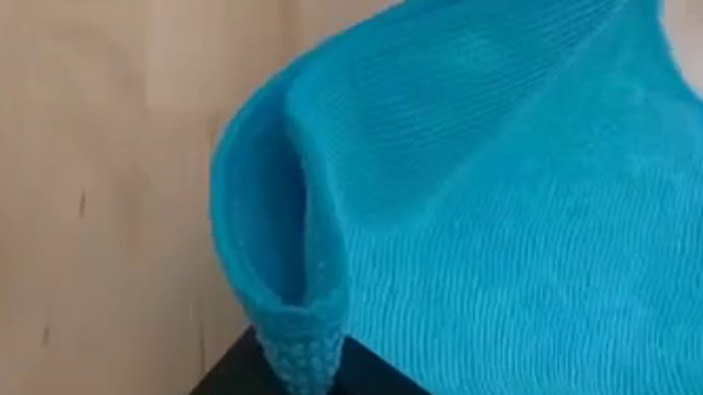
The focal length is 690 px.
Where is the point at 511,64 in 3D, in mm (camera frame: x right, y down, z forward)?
(33, -28, 156)

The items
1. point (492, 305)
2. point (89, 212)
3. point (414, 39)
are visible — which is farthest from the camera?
point (492, 305)

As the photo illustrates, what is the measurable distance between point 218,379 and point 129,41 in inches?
5.39

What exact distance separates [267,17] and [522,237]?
99mm

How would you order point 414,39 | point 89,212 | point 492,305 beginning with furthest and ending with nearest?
point 492,305 → point 89,212 → point 414,39

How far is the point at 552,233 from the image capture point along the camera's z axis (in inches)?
8.09

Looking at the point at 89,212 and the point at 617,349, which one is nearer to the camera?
the point at 89,212

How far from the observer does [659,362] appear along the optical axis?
0.203m

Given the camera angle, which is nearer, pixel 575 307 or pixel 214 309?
pixel 214 309

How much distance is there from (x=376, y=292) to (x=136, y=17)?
10.4cm

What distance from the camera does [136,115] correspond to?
0.182 m

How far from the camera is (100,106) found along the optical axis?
0.179 meters

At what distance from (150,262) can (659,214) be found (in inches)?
6.00

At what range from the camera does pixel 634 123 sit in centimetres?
23.2

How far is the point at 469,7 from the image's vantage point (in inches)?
5.74

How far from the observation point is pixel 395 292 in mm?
179

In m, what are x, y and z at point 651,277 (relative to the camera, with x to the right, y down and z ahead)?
(0.085, 0.024, 0.213)

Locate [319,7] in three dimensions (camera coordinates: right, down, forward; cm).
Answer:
(-1.1, -5.9, 21.9)

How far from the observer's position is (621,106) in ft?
0.764

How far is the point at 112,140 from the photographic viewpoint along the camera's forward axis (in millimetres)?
177

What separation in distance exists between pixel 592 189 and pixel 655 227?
22 mm

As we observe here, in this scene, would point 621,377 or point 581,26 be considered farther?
point 621,377

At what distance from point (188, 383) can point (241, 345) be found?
0.250 ft
